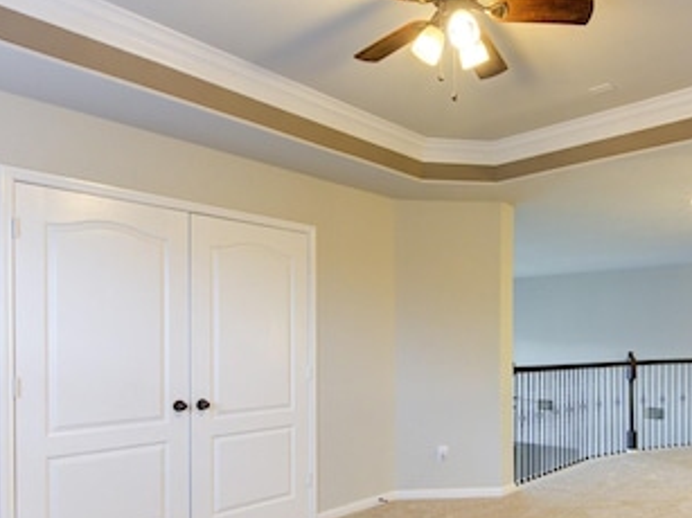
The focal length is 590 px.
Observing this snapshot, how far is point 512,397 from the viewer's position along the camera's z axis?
500cm

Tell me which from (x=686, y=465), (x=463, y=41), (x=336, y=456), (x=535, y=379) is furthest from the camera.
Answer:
(x=535, y=379)

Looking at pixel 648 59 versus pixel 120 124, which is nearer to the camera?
pixel 648 59

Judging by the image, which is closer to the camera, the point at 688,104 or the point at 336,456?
the point at 688,104

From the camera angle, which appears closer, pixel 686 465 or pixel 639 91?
pixel 639 91

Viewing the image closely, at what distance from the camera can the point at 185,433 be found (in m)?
3.80

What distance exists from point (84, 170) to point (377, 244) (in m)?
2.18

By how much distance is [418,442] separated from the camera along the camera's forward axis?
479cm

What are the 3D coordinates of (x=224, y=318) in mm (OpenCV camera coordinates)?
(-748, 422, 4055)

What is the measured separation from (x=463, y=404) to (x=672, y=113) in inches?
107

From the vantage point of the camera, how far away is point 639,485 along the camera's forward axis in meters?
4.69

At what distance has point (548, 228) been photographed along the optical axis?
645 cm

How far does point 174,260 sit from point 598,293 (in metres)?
8.71

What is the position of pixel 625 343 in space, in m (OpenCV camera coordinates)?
(5.09, 1.53, 9.81)

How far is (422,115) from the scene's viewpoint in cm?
413

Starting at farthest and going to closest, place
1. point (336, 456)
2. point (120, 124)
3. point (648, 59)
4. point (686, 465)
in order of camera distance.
point (686, 465) → point (336, 456) → point (120, 124) → point (648, 59)

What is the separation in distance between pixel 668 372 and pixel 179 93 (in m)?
8.62

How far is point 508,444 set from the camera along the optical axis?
4774mm

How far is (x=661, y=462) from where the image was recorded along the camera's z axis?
5.51 metres

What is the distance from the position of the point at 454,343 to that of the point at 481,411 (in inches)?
24.4

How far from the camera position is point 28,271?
3.37 meters

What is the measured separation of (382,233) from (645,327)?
680 centimetres

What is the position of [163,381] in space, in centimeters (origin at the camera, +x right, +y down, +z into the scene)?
(-105, 77, 374)
